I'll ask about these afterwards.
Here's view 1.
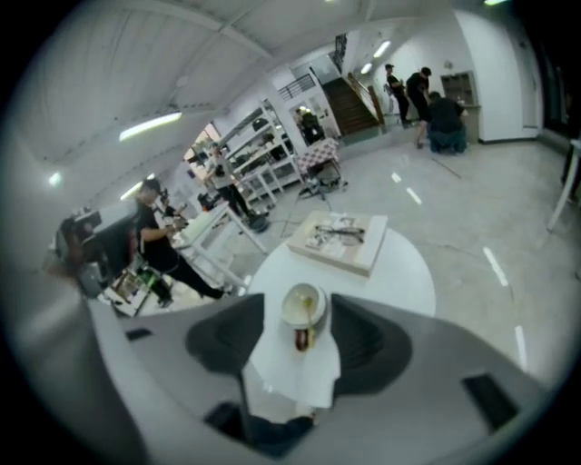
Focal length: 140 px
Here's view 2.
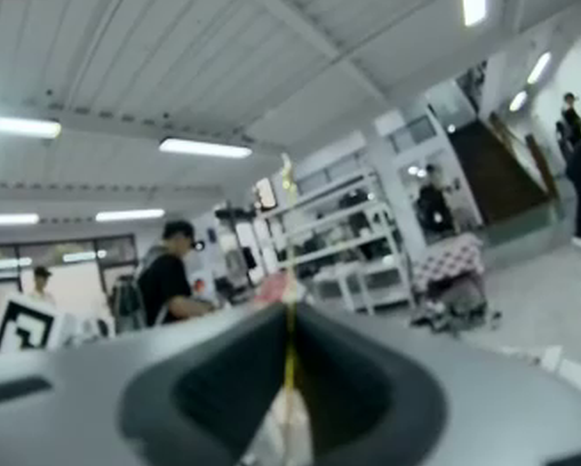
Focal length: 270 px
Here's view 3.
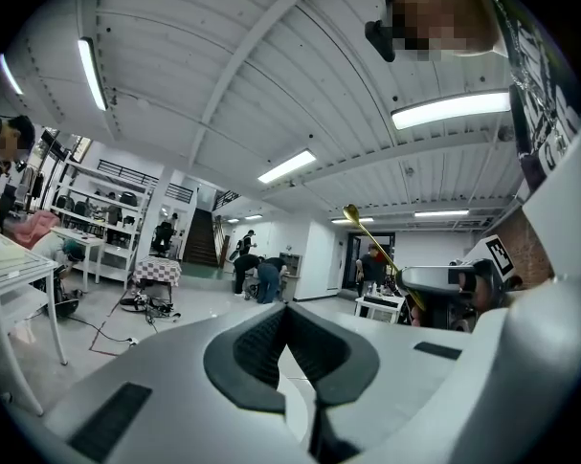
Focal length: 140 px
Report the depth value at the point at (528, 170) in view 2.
4.30m.

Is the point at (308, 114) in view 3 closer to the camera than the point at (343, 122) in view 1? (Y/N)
Y.

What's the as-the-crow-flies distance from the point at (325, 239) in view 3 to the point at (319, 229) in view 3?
0.46m.

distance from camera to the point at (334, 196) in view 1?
1.90m.

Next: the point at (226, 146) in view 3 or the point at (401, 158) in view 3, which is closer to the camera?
The point at (401, 158) in view 3.

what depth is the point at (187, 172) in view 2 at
4.24m.

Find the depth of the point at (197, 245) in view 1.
0.98m.

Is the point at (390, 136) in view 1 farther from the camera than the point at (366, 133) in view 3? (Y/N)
Y.

